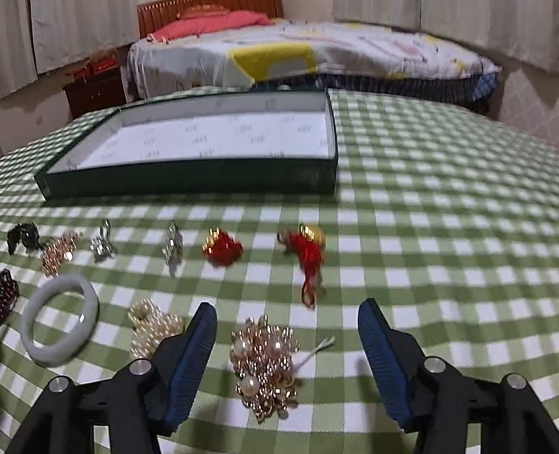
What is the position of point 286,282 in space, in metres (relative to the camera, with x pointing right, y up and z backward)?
(0.004, -0.033, -0.174)

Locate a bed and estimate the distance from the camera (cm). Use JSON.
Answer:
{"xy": [320, 46], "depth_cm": 64.3}

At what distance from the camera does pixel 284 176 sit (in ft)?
0.75

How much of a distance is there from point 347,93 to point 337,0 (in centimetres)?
188.9

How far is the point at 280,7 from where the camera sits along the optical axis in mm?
2373

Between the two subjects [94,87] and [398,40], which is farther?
[94,87]

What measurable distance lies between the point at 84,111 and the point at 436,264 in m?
2.37

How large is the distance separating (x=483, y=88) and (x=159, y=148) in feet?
4.68

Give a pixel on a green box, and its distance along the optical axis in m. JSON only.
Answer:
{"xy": [197, 180], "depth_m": 0.239}

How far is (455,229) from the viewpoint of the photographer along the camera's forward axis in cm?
19.9

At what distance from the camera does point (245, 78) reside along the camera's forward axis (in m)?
0.58

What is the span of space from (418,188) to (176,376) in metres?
0.24

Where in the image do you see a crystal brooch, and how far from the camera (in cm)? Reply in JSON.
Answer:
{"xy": [173, 243], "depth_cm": 20.0}

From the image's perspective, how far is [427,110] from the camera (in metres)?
0.41

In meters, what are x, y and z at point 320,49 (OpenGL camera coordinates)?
(0.100, 0.444, -0.643)

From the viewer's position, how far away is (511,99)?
110.7 centimetres

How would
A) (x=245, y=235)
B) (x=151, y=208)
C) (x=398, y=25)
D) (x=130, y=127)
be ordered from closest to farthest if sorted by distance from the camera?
1. (x=245, y=235)
2. (x=151, y=208)
3. (x=130, y=127)
4. (x=398, y=25)

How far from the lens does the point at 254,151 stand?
0.30 m

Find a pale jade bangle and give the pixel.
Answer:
[59, 318]

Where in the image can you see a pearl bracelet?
(147, 327)

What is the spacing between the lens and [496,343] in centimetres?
12.5

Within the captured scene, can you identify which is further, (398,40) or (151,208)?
(398,40)
